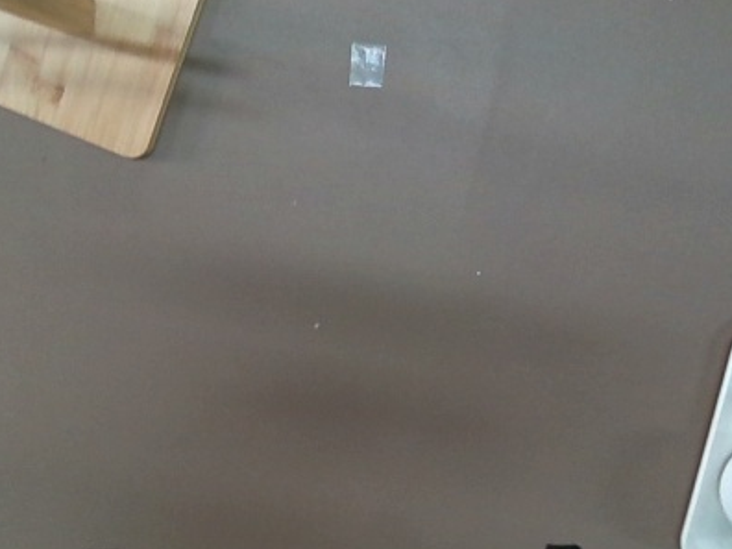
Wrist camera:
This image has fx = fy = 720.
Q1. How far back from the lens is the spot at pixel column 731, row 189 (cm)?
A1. ~51 cm

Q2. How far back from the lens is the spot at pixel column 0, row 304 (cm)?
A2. ~56 cm

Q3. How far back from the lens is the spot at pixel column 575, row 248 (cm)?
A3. ~53 cm

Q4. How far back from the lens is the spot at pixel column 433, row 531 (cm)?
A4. ~57 cm

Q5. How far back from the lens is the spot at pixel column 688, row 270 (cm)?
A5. ~52 cm

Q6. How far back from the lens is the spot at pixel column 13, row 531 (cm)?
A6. ~59 cm

